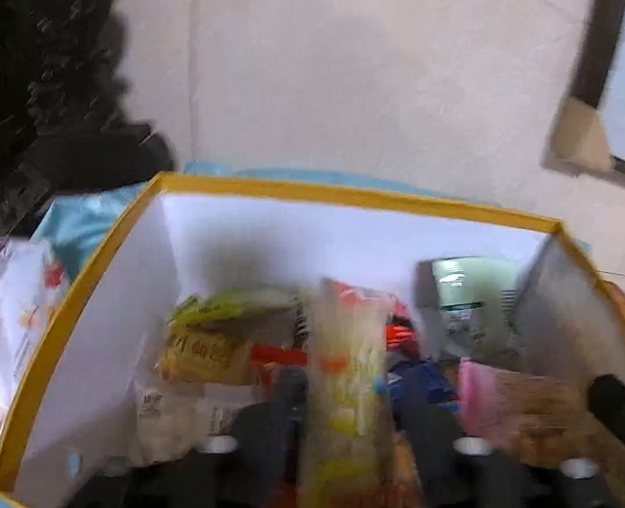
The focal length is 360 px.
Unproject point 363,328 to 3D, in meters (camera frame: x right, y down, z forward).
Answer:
(0.017, 0.025, 0.116)

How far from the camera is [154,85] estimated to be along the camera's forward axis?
1.251ft

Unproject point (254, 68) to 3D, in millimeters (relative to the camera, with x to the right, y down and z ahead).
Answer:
(-70, -216, 374)

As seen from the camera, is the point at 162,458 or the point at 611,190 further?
the point at 611,190

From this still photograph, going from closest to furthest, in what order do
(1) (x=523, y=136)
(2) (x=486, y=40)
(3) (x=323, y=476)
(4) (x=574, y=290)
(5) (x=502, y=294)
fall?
1. (3) (x=323, y=476)
2. (4) (x=574, y=290)
3. (5) (x=502, y=294)
4. (2) (x=486, y=40)
5. (1) (x=523, y=136)

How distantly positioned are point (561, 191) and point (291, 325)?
18.33 inches

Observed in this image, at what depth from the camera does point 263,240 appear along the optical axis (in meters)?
0.270

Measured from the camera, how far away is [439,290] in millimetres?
290

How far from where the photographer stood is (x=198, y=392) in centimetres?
19.3

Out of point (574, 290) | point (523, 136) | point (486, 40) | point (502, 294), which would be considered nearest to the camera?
point (574, 290)

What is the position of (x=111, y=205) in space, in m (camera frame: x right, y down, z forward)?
(-0.216, -0.056, 0.337)

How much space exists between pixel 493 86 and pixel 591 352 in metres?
0.331

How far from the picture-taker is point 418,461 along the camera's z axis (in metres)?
0.070

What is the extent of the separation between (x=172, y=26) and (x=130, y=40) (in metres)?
0.058

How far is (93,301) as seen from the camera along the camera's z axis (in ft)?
0.544

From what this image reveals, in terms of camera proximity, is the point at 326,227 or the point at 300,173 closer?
the point at 326,227

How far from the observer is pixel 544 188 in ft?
1.461

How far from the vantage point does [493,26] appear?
317 millimetres

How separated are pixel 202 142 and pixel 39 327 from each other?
0.299 metres

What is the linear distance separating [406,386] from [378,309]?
0.030m

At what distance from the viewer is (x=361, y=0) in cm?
31.8

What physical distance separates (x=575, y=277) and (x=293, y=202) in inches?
8.59

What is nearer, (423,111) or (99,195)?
(99,195)
